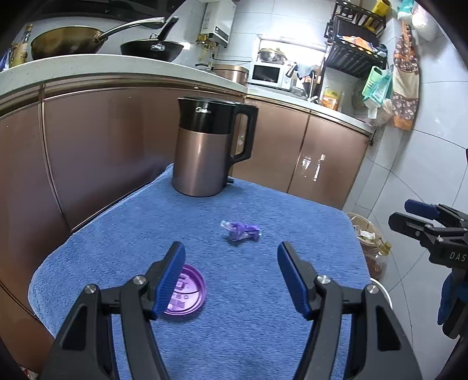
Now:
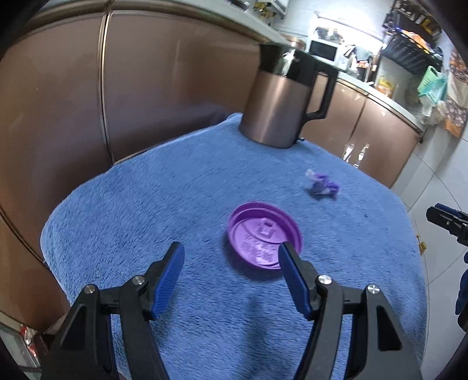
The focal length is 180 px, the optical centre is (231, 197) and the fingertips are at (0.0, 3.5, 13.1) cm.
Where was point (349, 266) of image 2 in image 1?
[263, 303]
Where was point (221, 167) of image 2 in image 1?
[150, 229]
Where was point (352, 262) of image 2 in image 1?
[267, 299]
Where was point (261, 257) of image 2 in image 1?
[176, 305]
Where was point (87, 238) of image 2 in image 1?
[60, 297]
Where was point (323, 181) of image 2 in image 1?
[236, 229]
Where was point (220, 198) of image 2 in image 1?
[147, 259]
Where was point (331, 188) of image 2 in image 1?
[249, 233]
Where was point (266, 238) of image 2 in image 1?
[179, 290]
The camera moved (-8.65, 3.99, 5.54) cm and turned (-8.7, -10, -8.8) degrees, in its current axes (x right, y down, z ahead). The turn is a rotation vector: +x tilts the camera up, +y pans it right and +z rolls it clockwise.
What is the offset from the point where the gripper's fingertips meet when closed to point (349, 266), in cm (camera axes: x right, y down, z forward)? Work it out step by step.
Same point in image 1: (263, 303)
Lens distortion: too large to triangulate
Depth ≈ 18.2 cm
Right of the camera ≈ 15.2 cm
Down from the camera ≈ 8.9 cm
Offset = (right, down, depth) - fingertips = (15.2, 8.9, 18.2) - (0.0, 3.5, 13.1) = (15.2, 5.4, 5.1) cm
Is that point where the fingertips would close? no
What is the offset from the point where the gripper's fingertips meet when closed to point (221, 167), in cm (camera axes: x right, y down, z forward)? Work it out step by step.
Same point in image 1: (150, 229)
Lens distortion: too large to triangulate
Depth ≈ 28.6 cm
Right of the camera = (x - centre x) * depth / focal length = (221 - 231) * 28.6 / 180 = -1.6 cm
Down from the camera = (y - centre y) * depth / focal length = (167 - 197) * 28.6 / 180 = -4.8 cm
Offset = (right, down, depth) - fingertips = (-1.6, -4.8, 28.6) - (0.0, 3.5, 13.1) = (-1.6, -8.3, 15.5) cm
Is that point where the fingertips would close? no
